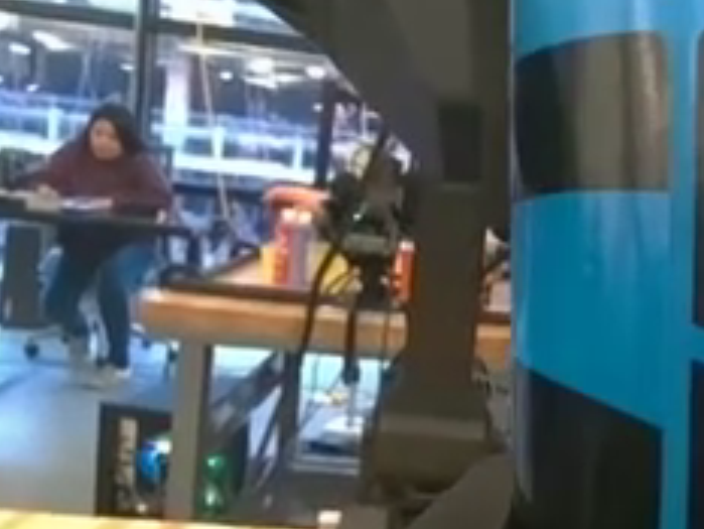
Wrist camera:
Operator: Report the depth value at the spot at pixel (113, 110). (Unit: m) Round it. Leave out the unit.
Robot: 4.3
Operator: What's the front-to-back distance from the spot at pixel (125, 406) to the spot at pixel (55, 394), relative to the camera? (Unit: m) Round it. Leave out the unit.
Robot: 1.6
Operator: How much greater is the camera distance to the spot at pixel (246, 161) than to the spot at pixel (412, 113)? (Unit: m) Round it. Leave out the unit.
Robot: 4.2
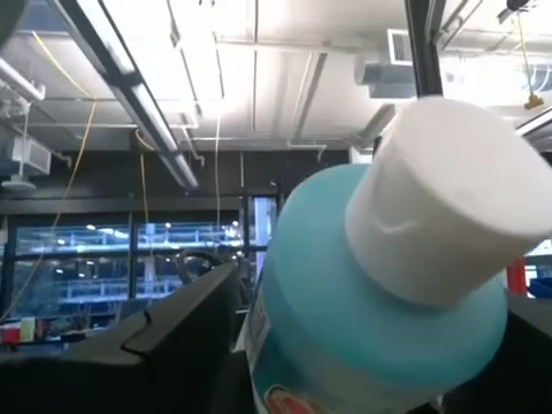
Operator: Report the depth value at the spot at pixel (22, 211). (Unit: m) Round it. Leave out the unit.
Robot: 4.4
Operator: How much greater is the camera distance to the spot at pixel (43, 150) than to the spot at pixel (142, 334)? (Unit: m) Round it. Leave out the unit.
Robot: 4.3
